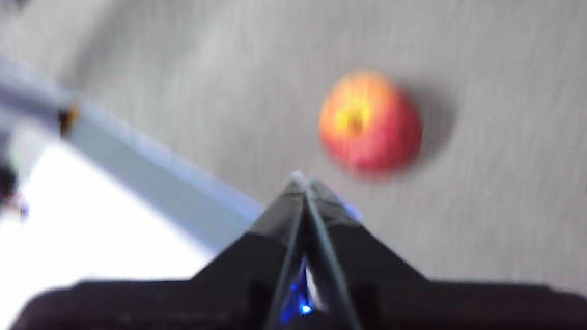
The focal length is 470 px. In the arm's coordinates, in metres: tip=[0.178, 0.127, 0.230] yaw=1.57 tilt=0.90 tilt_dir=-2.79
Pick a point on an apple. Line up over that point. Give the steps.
Apple: pixel (370, 127)
Going straight down, the gripper lands at: (433, 274)
Gap right in the picture ~ -0.021 m
Gap up in the picture ~ 0.086 m
Picture right, in the arm's axes = (cos(yaw), sin(yaw)) = (cos(1.57), sin(1.57)) = (0.001, 1.000)
Picture up, in the arm's axes = (-sin(yaw), cos(yaw)) = (-1.000, 0.001)
Move = gap right * picture right + gap up * picture up = -0.021 * (0.001, 1.000) + 0.086 * (-1.000, 0.001) = (-0.086, -0.021) m
Target = tip + move = (0.178, 0.127) + (-0.086, -0.021) = (0.092, 0.106) m
Distance to move = sqrt((-0.086)**2 + (-0.021)**2) = 0.089 m
Already lined up (within 0.02 m)? 0.089 >= 0.02, so no
